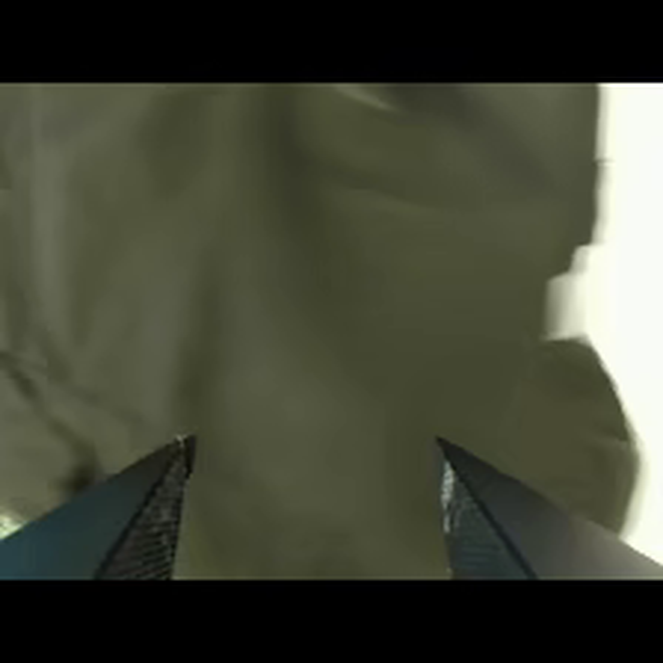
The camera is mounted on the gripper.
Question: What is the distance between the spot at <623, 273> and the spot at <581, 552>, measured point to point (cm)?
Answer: 20.0 cm.

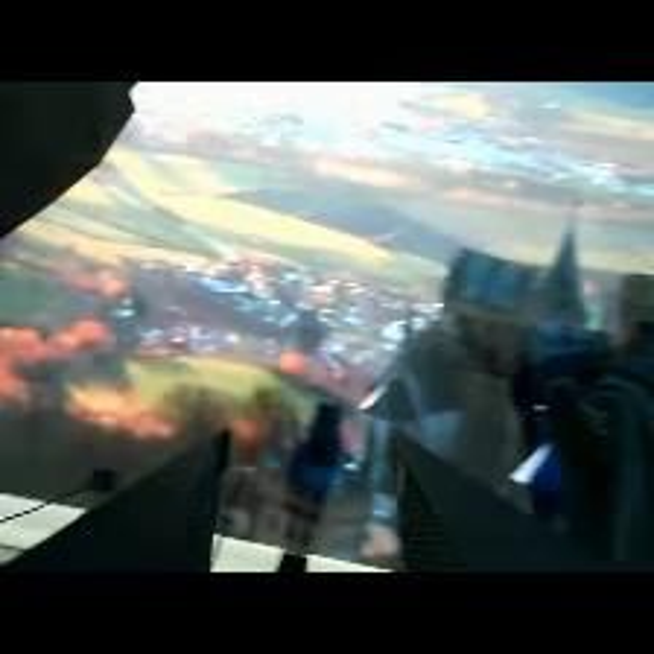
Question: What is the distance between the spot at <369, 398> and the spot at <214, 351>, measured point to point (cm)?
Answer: 10.8 cm.

